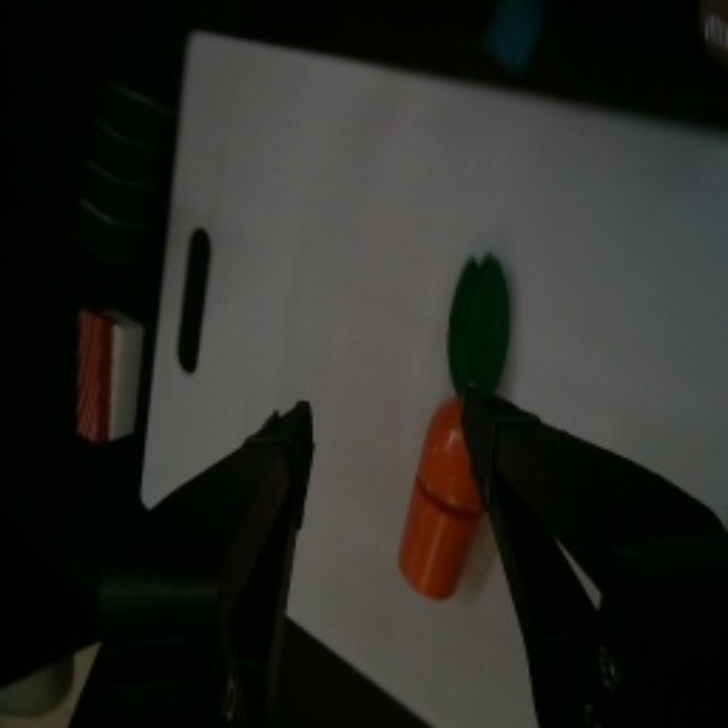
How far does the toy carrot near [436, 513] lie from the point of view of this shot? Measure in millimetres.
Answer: 238 millimetres.
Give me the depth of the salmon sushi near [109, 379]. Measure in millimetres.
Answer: 342 millimetres.
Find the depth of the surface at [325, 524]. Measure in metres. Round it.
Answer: 0.30 metres.
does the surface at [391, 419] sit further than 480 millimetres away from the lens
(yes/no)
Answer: No.
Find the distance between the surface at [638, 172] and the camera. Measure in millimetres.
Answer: 213 millimetres.
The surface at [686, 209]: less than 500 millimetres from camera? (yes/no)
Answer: Yes.
